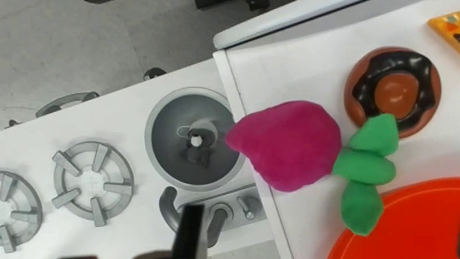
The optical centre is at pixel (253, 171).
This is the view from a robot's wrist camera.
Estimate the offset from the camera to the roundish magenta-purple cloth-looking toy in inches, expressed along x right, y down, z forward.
(0.9, -0.8, 11.4)
